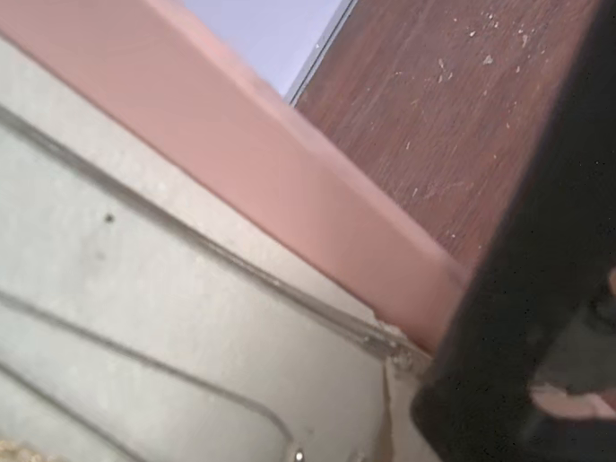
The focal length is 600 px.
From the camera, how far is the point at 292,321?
0.344 feet

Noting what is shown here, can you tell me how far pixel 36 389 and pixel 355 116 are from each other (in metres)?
0.328

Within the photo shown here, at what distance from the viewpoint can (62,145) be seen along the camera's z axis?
0.091 metres

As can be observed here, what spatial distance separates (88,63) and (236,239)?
0.099 feet

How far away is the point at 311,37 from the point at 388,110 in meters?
0.155

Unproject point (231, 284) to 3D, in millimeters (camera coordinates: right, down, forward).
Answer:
(-12, 9, 101)

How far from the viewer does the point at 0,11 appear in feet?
0.294

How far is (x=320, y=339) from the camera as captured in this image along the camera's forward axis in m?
0.107

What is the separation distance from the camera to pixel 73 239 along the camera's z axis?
3.58 inches

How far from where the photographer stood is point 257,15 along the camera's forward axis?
48.7cm

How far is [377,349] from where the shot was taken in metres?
0.111

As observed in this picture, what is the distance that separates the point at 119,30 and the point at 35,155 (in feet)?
0.063

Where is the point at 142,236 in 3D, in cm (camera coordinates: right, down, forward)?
(-2.4, 0.2, 9.5)

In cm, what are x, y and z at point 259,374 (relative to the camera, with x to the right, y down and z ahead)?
(-0.8, 2.3, 10.0)

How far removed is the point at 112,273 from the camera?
93 mm

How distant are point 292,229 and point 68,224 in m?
0.034

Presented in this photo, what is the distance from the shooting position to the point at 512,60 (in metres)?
0.333
